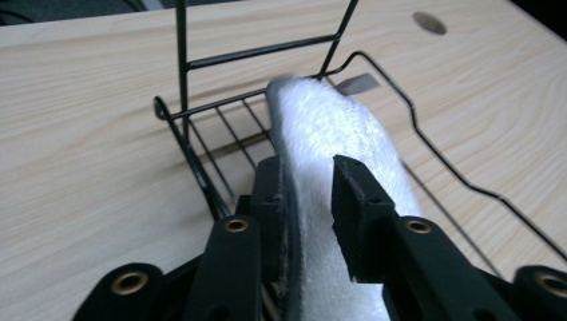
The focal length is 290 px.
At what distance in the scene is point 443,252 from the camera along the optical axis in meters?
0.06

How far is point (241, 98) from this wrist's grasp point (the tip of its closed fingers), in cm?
8.3

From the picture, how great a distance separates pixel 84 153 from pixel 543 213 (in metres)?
0.34

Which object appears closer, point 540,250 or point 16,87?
point 16,87

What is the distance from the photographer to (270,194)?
0.08m

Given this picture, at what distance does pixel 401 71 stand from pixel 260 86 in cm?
15.7

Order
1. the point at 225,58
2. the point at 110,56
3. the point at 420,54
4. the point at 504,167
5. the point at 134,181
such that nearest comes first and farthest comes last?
the point at 225,58 → the point at 134,181 → the point at 110,56 → the point at 504,167 → the point at 420,54

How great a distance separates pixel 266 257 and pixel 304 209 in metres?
0.04

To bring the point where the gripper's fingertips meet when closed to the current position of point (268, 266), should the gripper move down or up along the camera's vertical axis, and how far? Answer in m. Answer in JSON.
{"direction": "down", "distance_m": 0.021}

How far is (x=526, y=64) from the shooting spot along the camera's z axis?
1.246ft

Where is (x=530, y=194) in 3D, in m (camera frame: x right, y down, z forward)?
(0.215, 0.030, 0.249)

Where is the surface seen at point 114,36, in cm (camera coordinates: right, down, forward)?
(-12.8, -9.4, 21.9)

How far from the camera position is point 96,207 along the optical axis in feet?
0.50

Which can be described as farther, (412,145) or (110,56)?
(412,145)

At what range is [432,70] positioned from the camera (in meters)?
0.31

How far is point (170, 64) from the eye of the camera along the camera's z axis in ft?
0.72

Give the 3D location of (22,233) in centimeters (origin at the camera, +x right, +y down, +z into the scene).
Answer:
(-12.5, 3.5, 13.9)

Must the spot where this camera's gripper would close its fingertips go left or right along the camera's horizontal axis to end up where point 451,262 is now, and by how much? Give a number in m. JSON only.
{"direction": "right", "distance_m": 0.023}

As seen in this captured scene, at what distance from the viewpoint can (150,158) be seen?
0.17m

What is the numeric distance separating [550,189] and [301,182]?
0.903 ft

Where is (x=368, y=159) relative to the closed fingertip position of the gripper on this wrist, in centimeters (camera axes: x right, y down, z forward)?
(3.1, -0.7, 2.8)

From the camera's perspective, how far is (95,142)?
17.2 cm

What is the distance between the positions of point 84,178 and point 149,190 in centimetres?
3.5

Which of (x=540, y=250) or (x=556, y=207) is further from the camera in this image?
(x=556, y=207)

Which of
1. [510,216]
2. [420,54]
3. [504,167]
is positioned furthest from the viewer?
[420,54]

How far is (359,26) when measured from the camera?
0.32 metres

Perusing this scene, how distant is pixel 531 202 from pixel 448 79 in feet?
0.47
